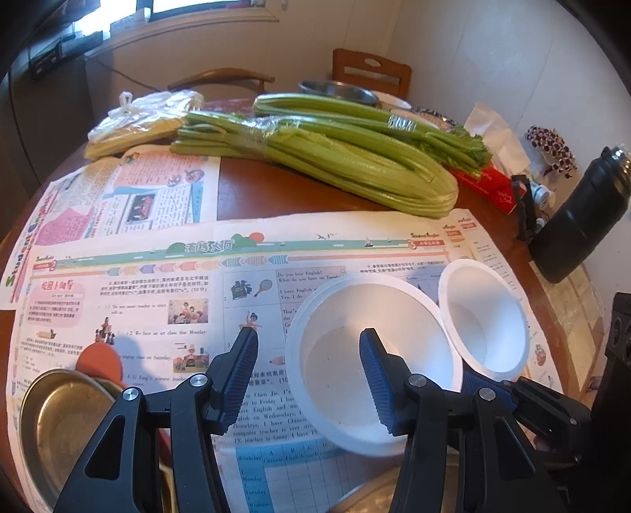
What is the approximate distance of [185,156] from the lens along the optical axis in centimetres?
29.0

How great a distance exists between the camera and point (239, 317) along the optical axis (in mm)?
175

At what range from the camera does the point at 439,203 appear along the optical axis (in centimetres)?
25.5

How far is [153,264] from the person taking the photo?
187 mm

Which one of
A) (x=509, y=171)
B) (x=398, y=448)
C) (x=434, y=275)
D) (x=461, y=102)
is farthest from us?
(x=461, y=102)

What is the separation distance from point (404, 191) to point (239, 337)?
237mm

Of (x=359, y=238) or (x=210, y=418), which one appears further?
(x=359, y=238)

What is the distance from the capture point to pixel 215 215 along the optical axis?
23.1 cm

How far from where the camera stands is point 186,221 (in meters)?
0.22

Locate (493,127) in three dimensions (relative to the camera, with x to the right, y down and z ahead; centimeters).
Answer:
(31.2, -24.2, 27.6)

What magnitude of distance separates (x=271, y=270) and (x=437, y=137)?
11.30 inches

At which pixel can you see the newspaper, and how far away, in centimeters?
[158, 276], 18.2 centimeters

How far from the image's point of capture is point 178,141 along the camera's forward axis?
0.28 meters

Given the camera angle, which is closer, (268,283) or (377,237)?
(268,283)

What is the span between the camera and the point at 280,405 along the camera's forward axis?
14.4 centimetres

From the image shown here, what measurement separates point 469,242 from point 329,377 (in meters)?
0.26

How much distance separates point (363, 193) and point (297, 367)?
221mm

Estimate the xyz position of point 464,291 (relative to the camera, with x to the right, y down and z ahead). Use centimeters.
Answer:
(14.0, 2.1, 19.1)
